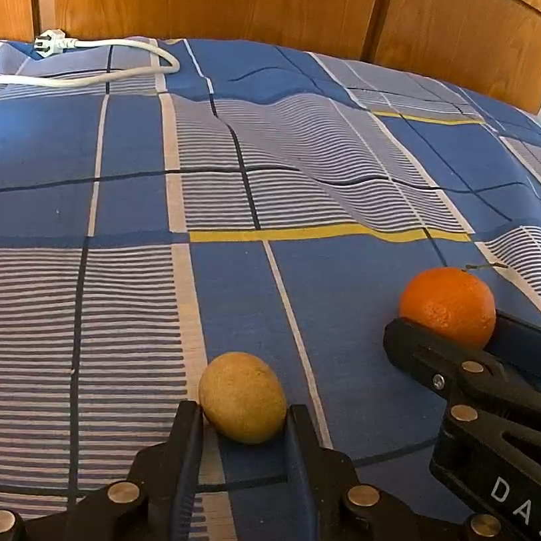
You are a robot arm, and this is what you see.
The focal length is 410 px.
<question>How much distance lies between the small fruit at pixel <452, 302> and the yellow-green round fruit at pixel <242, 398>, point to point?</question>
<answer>From the small fruit at pixel <452, 302> to the yellow-green round fruit at pixel <242, 398> it is 8.6 centimeters.</answer>
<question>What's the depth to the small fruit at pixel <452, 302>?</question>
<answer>The range from the camera to the small fruit at pixel <452, 302> is 13.6 centimeters.</answer>
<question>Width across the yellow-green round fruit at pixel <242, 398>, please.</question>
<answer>The yellow-green round fruit at pixel <242, 398> is roughly 2.3 centimeters across.</answer>
